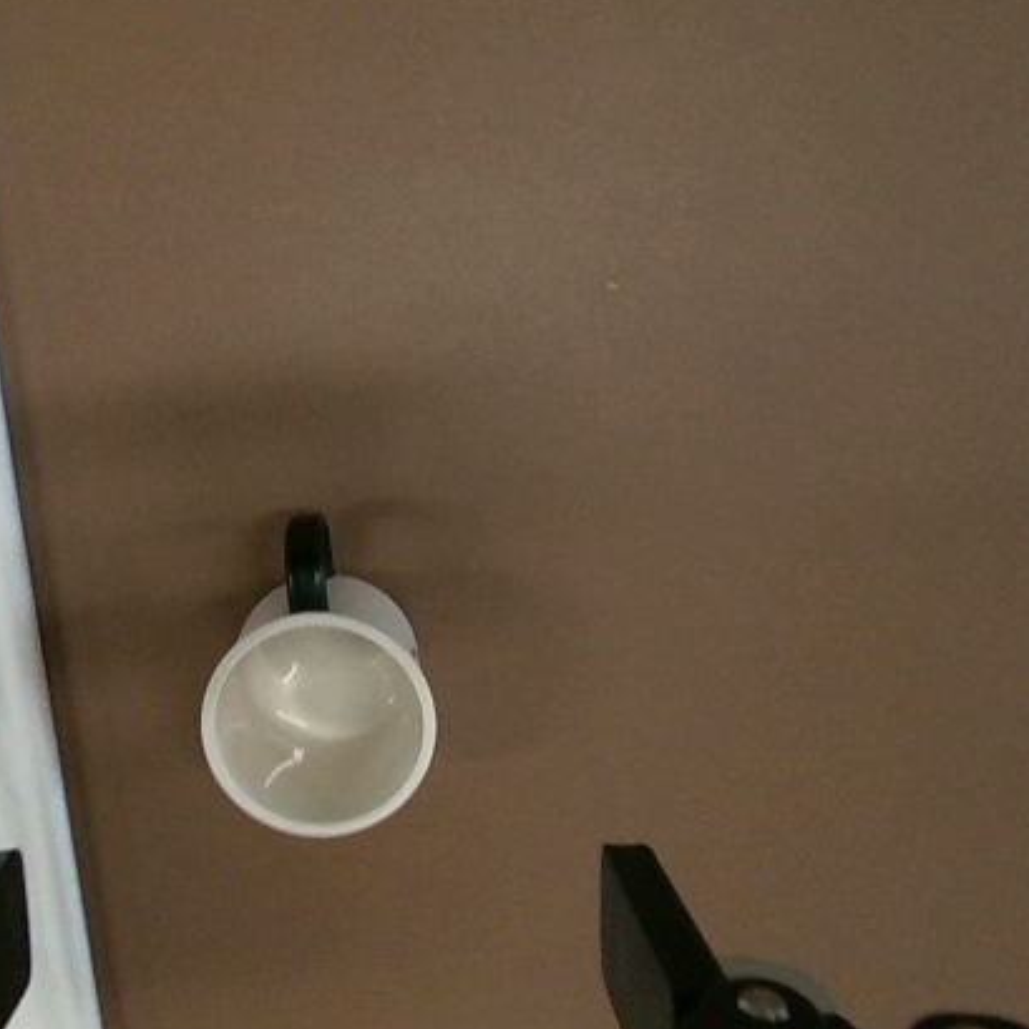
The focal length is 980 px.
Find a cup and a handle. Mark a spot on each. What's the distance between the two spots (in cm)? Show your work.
Cup: at (318, 700), depth ≈ 48.0 cm
Handle: at (308, 544), depth ≈ 42.8 cm
Gap in the image plane ≈ 7.9 cm
Depth gap = 48.0 − 42.8 = 5.2 cm
Distance = √(gap in the image plane² + depth gap²) = √(7.9² + 5.2²) = 9.5 cm
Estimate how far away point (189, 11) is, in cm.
42.3
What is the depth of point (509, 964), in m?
0.506
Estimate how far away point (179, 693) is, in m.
0.482
